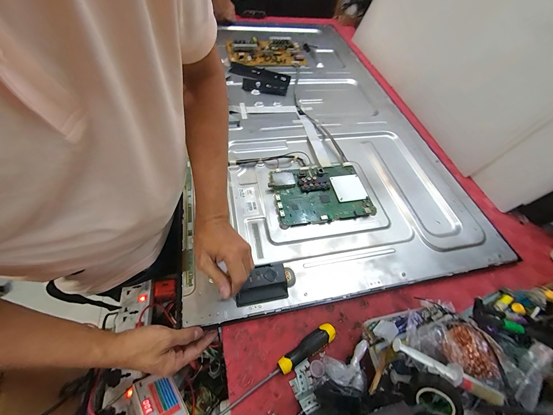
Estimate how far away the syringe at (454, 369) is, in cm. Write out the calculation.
Opposite edges: (394, 339), (503, 403)
Actual span ≈ 16.2 cm
Apparent span = √((503 − 394)² + (403 − 339)²) = 126 px
Focal length ≈ 230 px
Depth = focal length × actual span ÷ apparent span = 230 × 16.2 ÷ 126 = 29.6 cm
